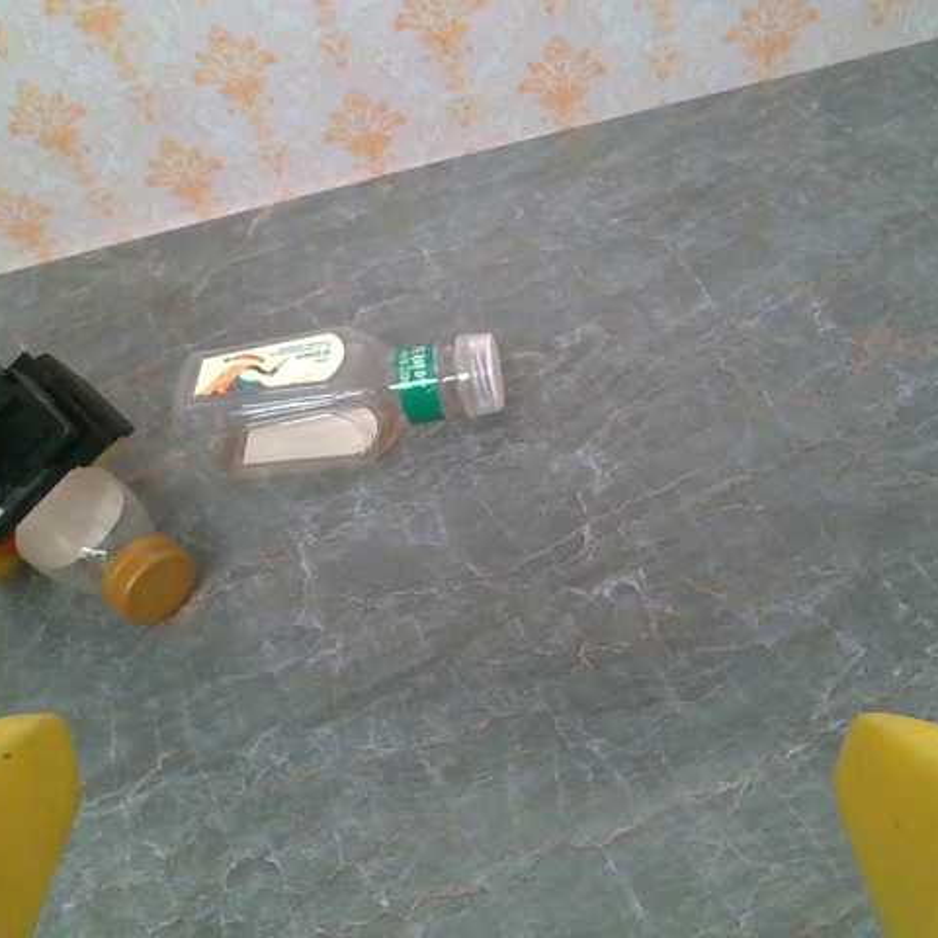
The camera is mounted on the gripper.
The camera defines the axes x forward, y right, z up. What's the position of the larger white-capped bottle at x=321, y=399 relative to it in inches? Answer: (14.3, -2.5, 1.2)
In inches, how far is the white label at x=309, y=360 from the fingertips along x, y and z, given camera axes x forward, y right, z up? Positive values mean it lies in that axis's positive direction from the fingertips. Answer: (11.0, -2.8, 3.3)
